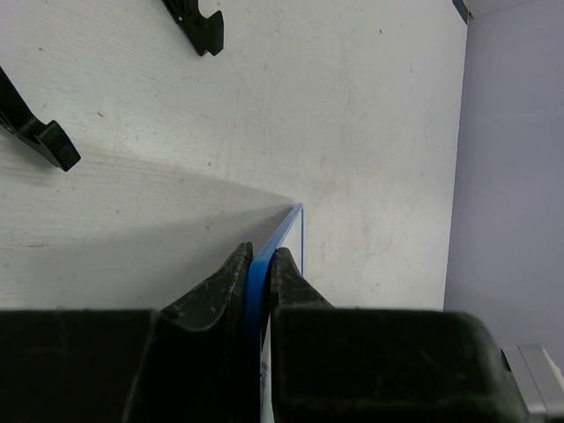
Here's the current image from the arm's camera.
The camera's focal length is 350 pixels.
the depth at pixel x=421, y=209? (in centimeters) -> I'd say 65.2 cm.
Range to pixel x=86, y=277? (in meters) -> Maybe 0.236 m.
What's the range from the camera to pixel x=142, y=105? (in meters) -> 0.255 m, roughly.
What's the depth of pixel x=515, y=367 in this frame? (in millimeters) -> 212 mm from the camera.
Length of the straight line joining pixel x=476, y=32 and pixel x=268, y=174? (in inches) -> It's about 30.1 in.
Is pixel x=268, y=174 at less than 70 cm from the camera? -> yep
